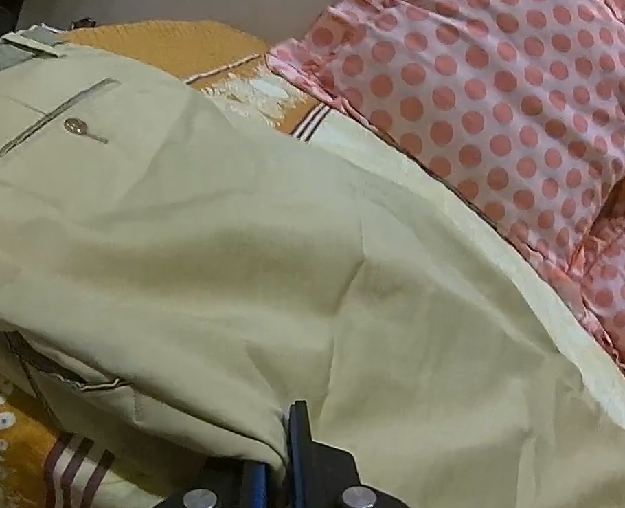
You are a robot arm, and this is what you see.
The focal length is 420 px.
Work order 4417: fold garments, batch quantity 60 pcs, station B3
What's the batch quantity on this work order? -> 60 pcs
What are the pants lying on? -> A patterned bedsheet
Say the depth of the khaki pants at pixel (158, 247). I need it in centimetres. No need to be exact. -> I'd estimate 14 cm.
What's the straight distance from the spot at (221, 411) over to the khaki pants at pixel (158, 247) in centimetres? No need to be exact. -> That's roughly 7 cm.
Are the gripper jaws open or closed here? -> The jaws look closed, with a fold of fabric by them.
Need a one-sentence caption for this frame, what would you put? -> A gripper reaches down to a pair of light khaki pants laid out near a polka-dot pillow.
